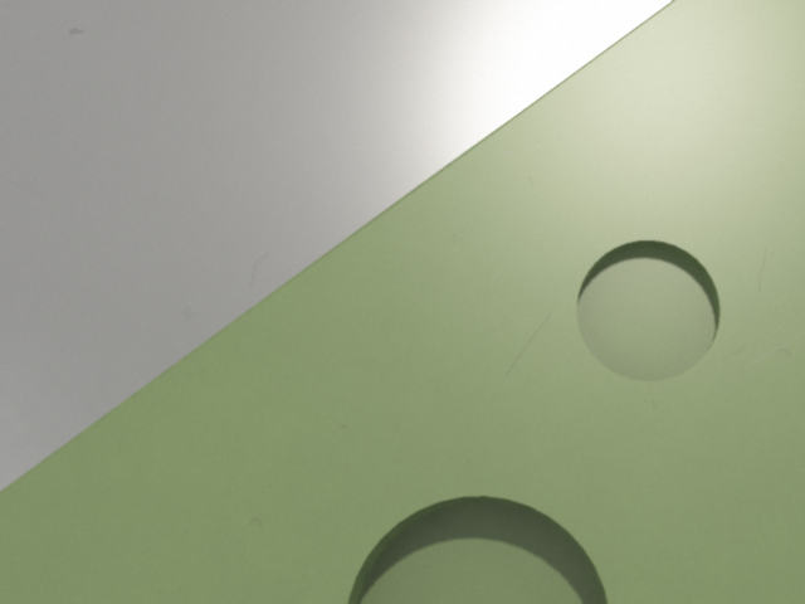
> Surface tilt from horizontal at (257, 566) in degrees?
0
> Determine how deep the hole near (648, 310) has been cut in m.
0.005
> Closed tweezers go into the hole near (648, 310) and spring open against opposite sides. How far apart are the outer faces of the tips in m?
0.020
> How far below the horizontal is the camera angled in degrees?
79
